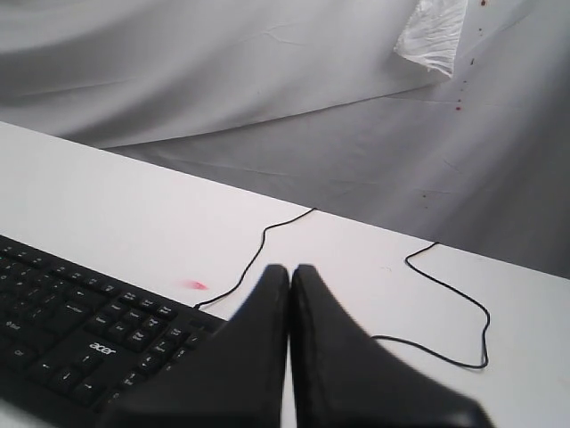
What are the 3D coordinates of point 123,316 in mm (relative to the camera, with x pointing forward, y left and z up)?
(389, 142, -106)

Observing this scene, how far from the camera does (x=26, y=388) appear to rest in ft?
1.030

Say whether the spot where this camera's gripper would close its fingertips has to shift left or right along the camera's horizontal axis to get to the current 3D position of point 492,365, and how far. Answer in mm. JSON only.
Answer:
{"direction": "right", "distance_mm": 207}

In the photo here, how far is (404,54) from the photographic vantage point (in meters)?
1.070

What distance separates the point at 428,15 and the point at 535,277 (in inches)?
26.33

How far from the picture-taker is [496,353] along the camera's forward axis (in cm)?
46.3

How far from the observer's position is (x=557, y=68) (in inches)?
40.51

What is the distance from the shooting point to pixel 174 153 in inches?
53.32

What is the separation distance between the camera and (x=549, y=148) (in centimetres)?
108.9

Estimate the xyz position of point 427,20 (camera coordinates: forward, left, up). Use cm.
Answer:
(103.4, -33.5, 41.0)

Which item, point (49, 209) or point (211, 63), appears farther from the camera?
point (211, 63)

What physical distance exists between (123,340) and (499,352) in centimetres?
37.5

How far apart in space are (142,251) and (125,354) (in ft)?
0.637

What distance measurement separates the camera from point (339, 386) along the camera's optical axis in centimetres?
6.0

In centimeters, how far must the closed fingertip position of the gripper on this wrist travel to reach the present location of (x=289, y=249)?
47.9

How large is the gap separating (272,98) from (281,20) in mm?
201

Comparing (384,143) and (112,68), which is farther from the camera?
(112,68)

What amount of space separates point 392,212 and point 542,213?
37.6 cm

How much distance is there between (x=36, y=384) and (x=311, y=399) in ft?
1.088

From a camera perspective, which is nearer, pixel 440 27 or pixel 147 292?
pixel 147 292

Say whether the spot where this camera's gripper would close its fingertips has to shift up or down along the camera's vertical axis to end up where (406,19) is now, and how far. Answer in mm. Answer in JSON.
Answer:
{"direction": "up", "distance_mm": 460}

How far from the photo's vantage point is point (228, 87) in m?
1.229

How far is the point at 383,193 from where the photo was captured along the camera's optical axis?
4.037 ft

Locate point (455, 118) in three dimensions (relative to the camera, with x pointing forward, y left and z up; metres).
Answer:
(1.116, -0.432, 0.198)

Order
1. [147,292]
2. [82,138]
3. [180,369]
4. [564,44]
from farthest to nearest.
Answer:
[82,138] > [564,44] > [147,292] > [180,369]

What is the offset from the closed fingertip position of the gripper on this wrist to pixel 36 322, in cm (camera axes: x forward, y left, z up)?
(24.6, 20.6, -7.0)

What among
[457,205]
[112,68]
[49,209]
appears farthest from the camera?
[112,68]
